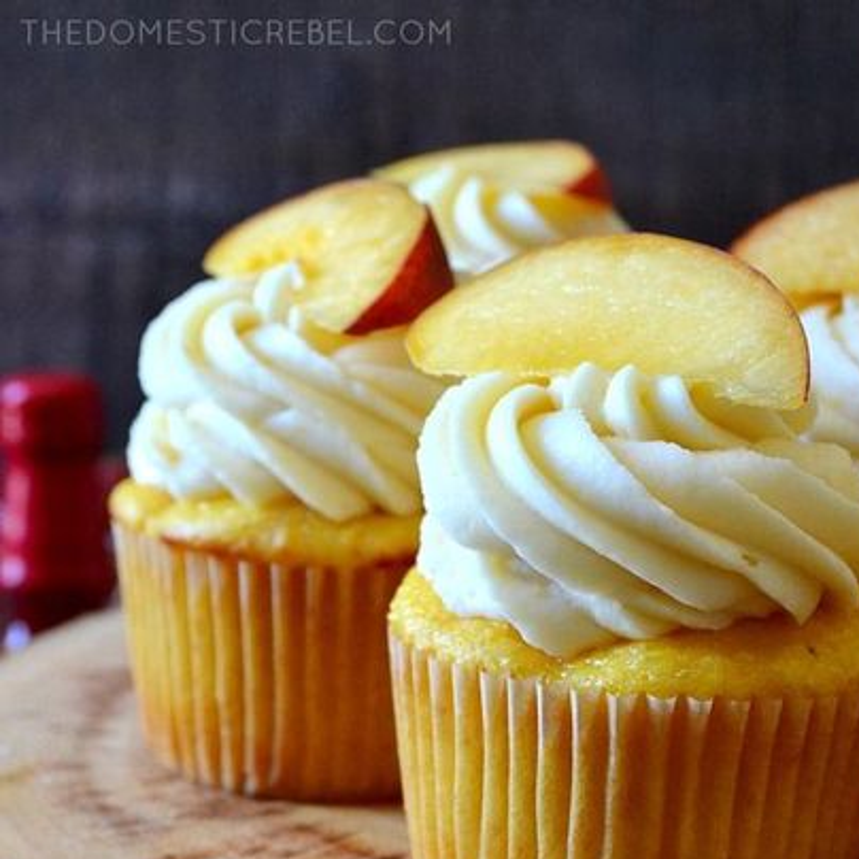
camera range to the white frosting swirl at pixel (632, 509): 41.2 centimetres
estimated depth of the fluted cupcake wrapper at pixel (634, 815): 42.8 centimetres
the white frosting swirl at pixel (632, 509) → the peach slice at pixel (624, 319) length: 3.1 centimetres
range to the cupcake at pixel (634, 619): 42.0 centimetres
3D distance between the fluted cupcake wrapper at pixel (634, 815) and the cupcake at pixel (634, 619): 2.7 centimetres
spatial distance point (343, 507) to point (196, 806): 5.1 centimetres
distance point (402, 500) to point (517, 347): 5.9 centimetres
